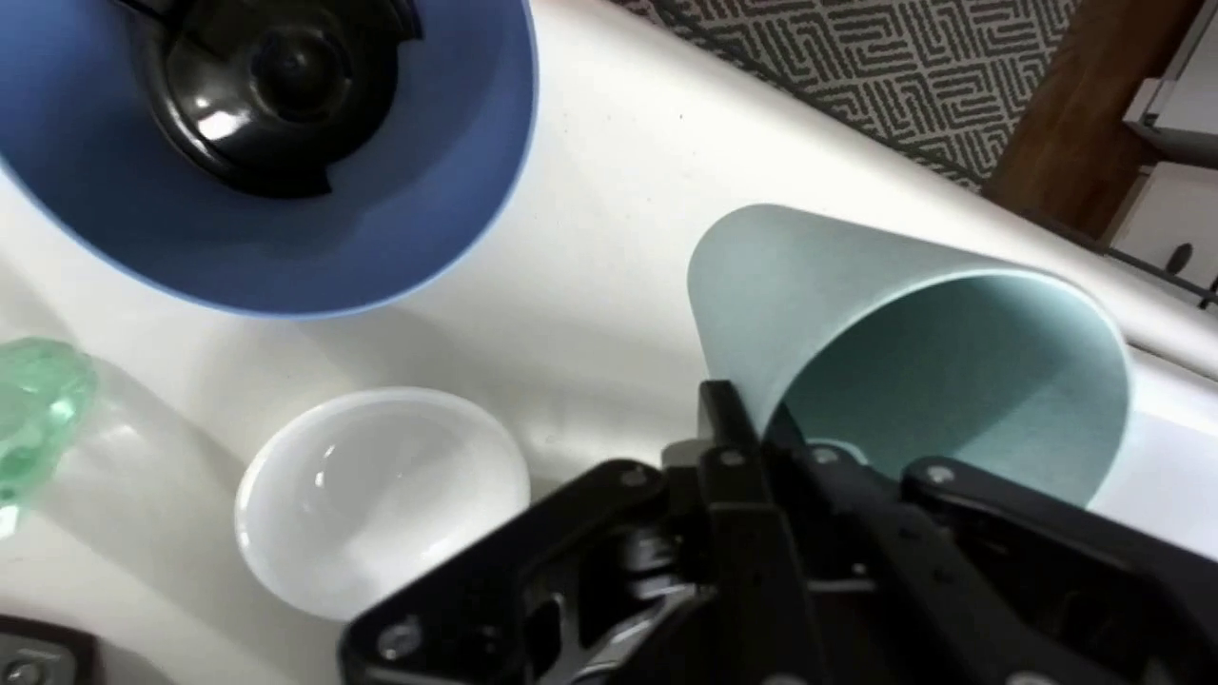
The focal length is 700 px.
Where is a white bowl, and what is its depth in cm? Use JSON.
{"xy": [381, 496], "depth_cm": 37.7}
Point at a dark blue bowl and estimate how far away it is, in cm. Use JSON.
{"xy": [457, 189], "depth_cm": 29.3}
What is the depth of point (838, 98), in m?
1.477
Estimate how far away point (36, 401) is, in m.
0.261
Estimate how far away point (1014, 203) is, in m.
1.769
